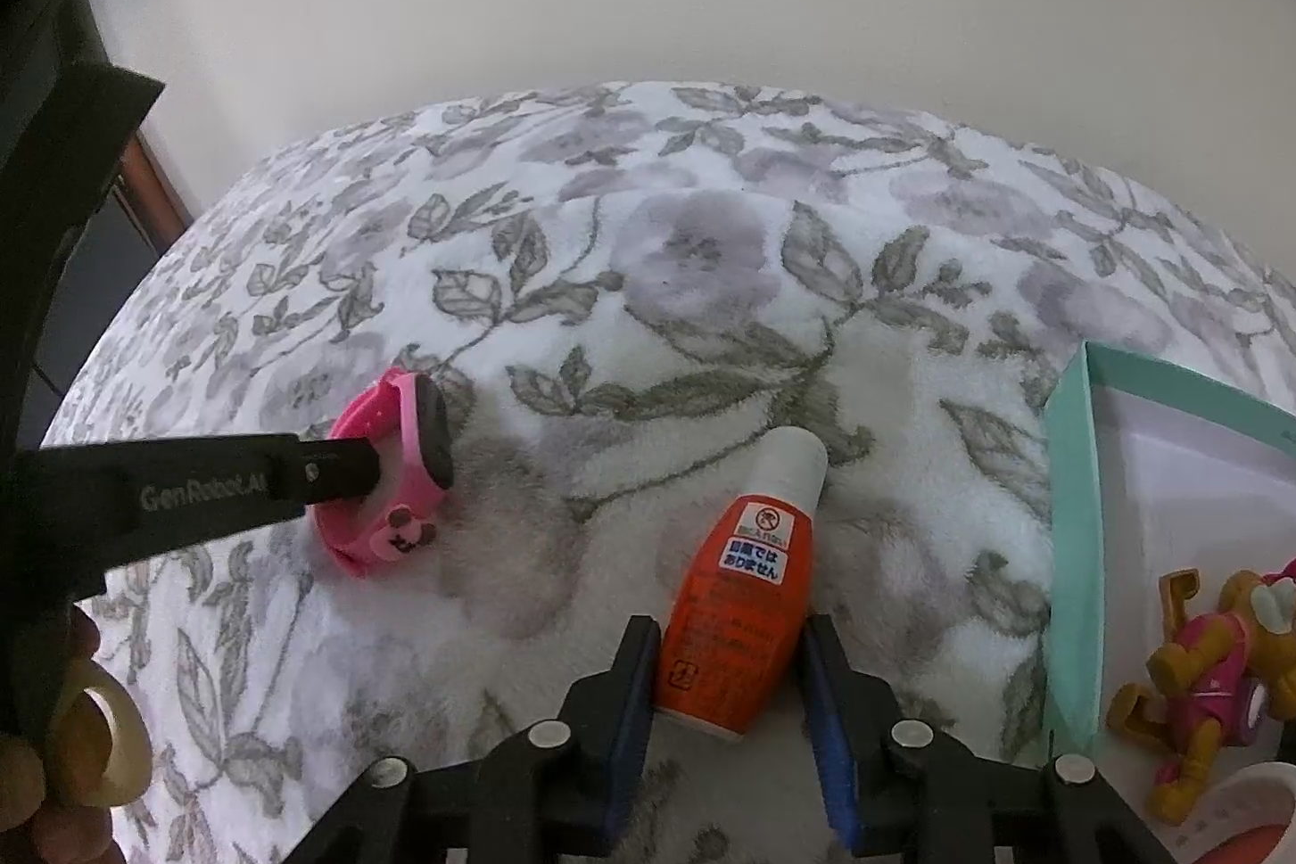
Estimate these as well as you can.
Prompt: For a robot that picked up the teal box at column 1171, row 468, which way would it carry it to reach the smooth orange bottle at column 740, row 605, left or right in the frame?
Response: left

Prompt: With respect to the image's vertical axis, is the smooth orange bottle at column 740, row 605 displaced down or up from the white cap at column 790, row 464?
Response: down

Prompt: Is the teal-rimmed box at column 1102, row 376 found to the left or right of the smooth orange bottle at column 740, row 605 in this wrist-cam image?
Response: right

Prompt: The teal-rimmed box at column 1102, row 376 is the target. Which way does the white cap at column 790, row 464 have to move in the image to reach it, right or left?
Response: right

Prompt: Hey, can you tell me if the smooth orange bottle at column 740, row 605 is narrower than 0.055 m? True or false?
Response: true

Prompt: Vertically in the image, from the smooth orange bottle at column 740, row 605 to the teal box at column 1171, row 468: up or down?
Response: up

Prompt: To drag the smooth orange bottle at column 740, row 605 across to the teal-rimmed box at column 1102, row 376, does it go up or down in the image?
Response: up

